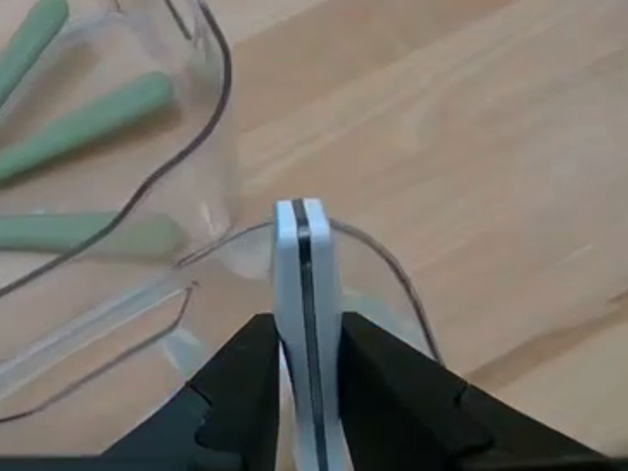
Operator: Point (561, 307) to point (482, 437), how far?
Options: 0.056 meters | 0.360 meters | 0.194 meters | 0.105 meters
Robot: 0.194 meters
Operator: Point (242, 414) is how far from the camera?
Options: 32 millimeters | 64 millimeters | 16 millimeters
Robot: 64 millimeters
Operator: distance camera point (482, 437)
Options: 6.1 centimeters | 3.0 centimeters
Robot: 6.1 centimeters
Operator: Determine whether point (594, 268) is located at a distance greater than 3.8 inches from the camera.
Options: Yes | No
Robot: Yes
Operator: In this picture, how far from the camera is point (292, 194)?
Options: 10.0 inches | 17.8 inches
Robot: 10.0 inches
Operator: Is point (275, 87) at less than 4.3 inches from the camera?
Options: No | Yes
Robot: No
